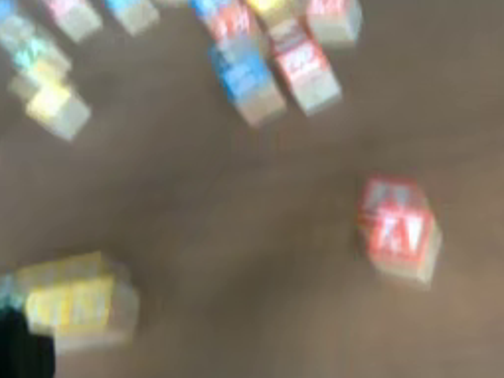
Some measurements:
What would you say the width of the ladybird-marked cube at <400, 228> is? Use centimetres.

4.7 cm.

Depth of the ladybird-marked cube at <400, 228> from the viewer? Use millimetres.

342 mm.

